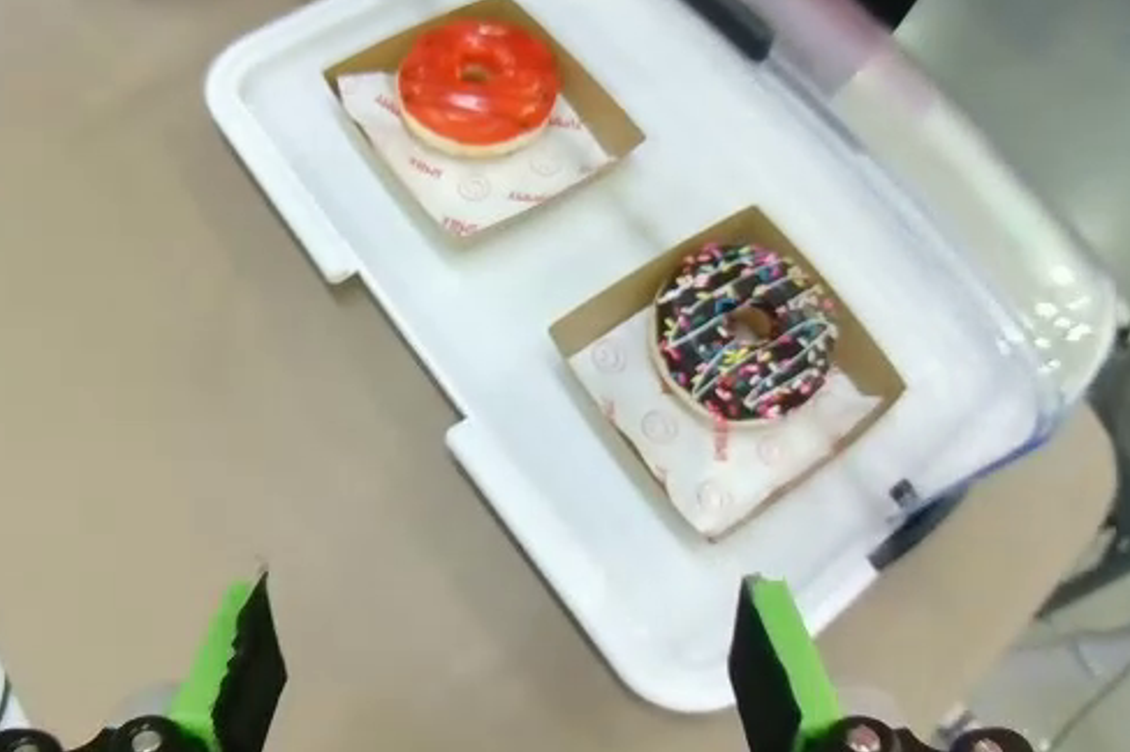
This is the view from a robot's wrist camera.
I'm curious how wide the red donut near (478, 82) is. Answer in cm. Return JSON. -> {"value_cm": 9.1}
